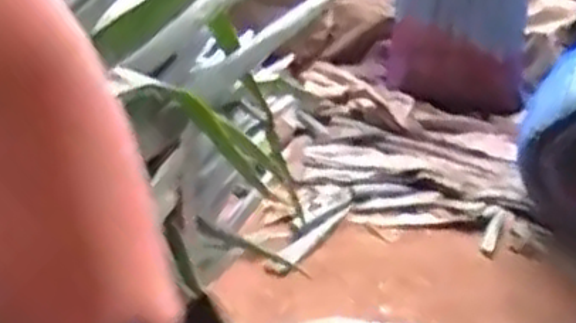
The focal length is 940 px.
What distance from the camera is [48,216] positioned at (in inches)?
14.00

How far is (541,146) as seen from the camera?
130.7cm

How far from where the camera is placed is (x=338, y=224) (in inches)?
54.00

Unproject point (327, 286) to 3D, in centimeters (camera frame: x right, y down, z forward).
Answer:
(5.3, 16.3, 125.6)

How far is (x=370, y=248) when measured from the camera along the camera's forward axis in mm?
1324

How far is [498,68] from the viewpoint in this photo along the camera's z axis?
174.3cm

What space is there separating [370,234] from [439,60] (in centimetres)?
53.4

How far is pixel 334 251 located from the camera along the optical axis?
4.326 feet

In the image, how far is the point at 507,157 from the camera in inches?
61.17

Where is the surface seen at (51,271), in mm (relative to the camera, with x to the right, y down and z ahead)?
(-83, 39, 359)

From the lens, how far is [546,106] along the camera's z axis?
130.4cm

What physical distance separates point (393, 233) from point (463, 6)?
2.009ft

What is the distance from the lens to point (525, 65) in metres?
1.788

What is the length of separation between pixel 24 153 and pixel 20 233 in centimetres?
2.9

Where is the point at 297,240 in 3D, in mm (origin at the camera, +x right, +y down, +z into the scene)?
(15, 109, 1345)
